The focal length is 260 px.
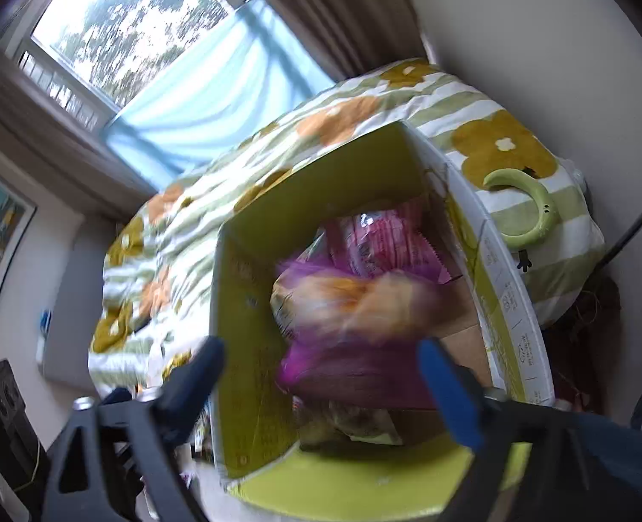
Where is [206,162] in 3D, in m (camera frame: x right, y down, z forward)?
(-0.586, -0.510, 1.186)

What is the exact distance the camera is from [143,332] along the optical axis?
826 millimetres

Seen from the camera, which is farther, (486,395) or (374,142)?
(374,142)

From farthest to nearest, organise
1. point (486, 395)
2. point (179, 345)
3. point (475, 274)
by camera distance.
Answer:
point (179, 345) > point (475, 274) > point (486, 395)

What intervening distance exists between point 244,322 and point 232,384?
6.8 cm

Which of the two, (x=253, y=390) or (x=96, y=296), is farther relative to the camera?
(x=96, y=296)

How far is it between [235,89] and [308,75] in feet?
1.242

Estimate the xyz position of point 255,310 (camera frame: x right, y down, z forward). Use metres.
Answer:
(-0.073, 0.055, 0.282)

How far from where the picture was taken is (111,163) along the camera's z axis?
1.034m

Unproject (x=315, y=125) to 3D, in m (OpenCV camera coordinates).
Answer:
(-0.019, -0.438, 0.765)

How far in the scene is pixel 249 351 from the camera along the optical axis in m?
0.247

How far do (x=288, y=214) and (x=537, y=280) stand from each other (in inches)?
17.14

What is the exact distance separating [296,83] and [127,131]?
3.264ft

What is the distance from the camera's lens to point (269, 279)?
1.070 ft

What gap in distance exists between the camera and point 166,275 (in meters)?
0.917

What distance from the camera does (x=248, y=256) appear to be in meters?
0.311

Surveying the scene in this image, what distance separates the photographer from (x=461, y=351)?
198 mm

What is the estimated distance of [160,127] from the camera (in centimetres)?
111.7

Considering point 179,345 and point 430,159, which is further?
point 179,345

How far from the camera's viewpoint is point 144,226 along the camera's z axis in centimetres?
107.0

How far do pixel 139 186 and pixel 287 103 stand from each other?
96.6 centimetres

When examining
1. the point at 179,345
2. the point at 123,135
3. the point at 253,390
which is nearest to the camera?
the point at 253,390

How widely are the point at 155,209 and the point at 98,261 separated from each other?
0.498 metres
